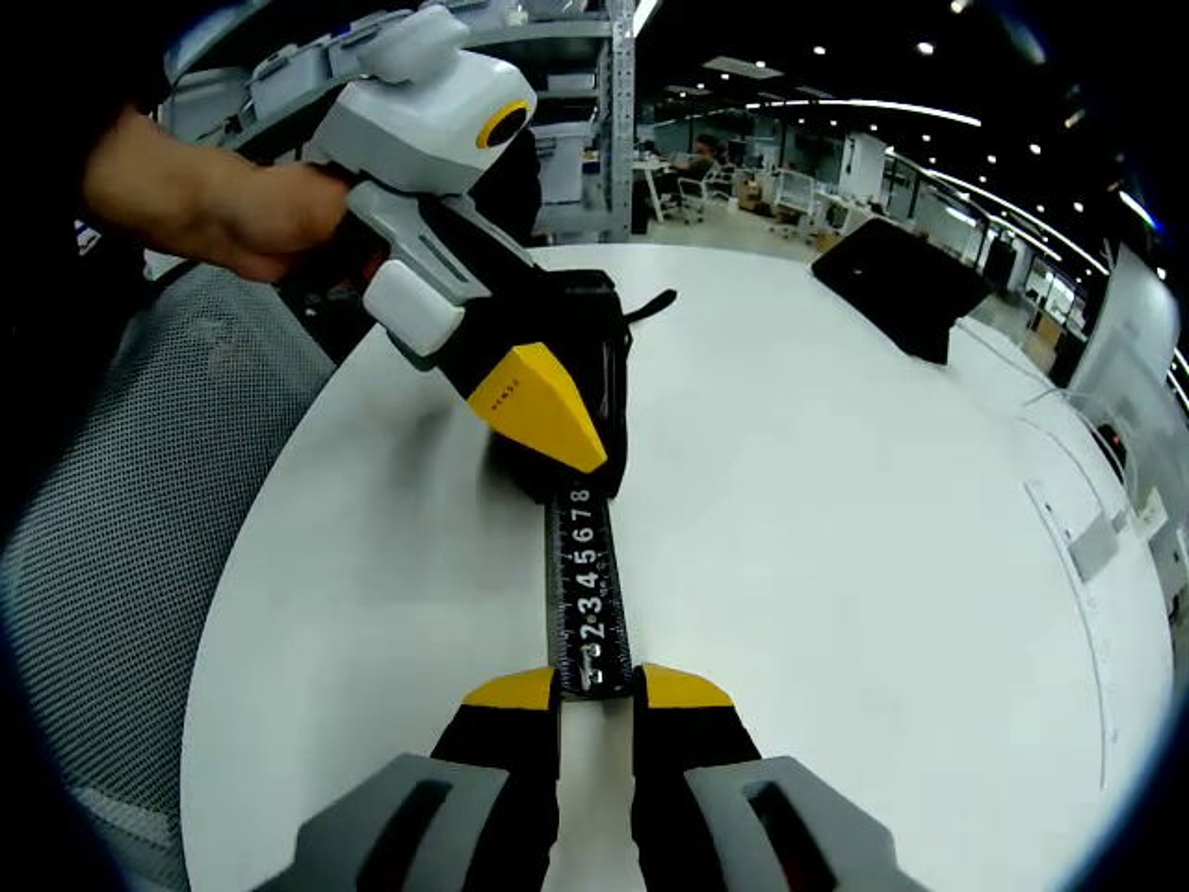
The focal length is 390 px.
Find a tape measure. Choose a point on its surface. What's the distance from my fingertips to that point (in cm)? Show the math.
Where the fingertips would meet: pixel (609, 654), depth: about 12.5 cm
Tape measure: pixel (587, 627), depth: about 11.8 cm
Ahead = object depth - fingertip depth = 11.8 - 12.5 = -0.7 cm
Right of the fingertips: about -0.7 cm
Down from the fingertips: about -1.4 cm
Total distance = sqrt(ahead^2 + right^2 + down^2) = sqrt((-0.7)^2 + (-0.7)^2 + (-1.4)^2) = 1.7 cm
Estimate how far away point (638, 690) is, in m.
0.097
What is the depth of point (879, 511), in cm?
17.4
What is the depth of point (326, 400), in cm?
24.2
